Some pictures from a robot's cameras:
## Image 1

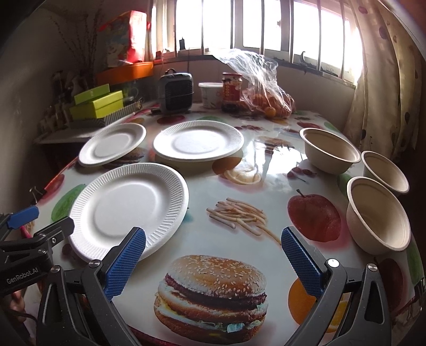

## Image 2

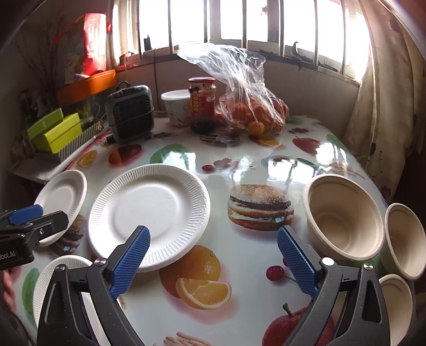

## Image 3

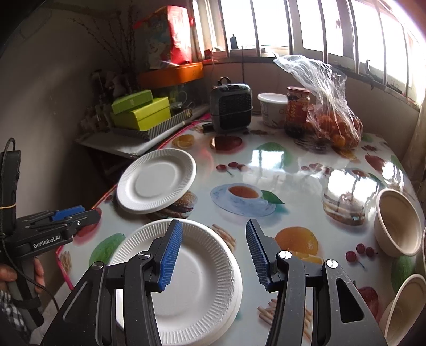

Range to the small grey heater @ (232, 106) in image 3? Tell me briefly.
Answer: About 38.8 centimeters.
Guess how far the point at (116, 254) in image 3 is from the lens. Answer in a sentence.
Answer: The depth is 18.7 centimeters.
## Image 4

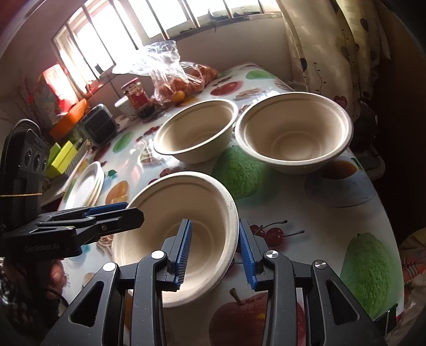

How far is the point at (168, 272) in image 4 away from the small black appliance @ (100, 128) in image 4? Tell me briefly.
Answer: 57.6 centimeters or so.
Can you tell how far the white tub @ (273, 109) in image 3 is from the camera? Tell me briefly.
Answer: Roughly 41.3 centimeters.
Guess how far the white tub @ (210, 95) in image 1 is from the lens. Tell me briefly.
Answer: About 51.0 centimeters.
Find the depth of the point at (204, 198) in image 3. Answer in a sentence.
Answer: I'd estimate 27.3 centimeters.
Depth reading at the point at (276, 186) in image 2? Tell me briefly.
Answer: 24.5 centimeters, roughly.
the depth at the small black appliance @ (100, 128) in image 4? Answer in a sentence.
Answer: It's roughly 44.9 centimeters from the lens.
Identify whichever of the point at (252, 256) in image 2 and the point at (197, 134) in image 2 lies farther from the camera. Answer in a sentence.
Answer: The more distant is the point at (197, 134) in image 2.
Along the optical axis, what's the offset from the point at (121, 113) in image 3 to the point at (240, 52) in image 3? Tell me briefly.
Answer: Something like 7.4 centimeters.
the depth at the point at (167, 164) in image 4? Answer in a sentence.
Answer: I'd say 26.4 centimeters.
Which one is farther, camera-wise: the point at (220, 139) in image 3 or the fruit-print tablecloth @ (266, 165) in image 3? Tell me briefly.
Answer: Probably the point at (220, 139) in image 3.
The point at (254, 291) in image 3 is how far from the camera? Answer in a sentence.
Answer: It's roughly 15.2 centimeters from the lens.
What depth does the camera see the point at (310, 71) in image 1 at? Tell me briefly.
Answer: Looks like 52.4 centimeters.
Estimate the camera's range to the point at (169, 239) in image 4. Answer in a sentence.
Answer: The point at (169, 239) in image 4 sits about 9.5 centimeters away.
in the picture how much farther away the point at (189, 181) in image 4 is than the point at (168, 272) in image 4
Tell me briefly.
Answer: Looks like 9.2 centimeters.
